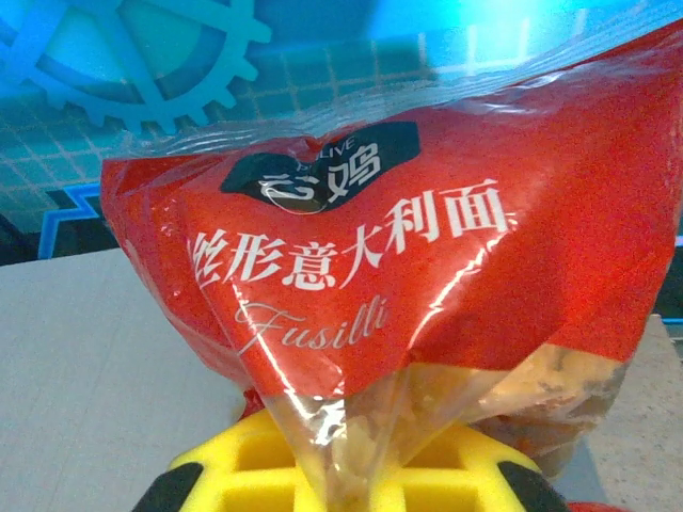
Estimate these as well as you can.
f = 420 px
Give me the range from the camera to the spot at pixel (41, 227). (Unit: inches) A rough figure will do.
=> 21
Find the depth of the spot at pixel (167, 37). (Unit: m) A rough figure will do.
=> 0.34
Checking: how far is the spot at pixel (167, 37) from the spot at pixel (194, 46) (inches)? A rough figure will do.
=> 1
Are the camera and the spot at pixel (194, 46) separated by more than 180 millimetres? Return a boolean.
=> true
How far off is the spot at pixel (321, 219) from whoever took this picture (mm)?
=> 80
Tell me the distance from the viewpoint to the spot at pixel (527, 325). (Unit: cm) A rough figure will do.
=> 7
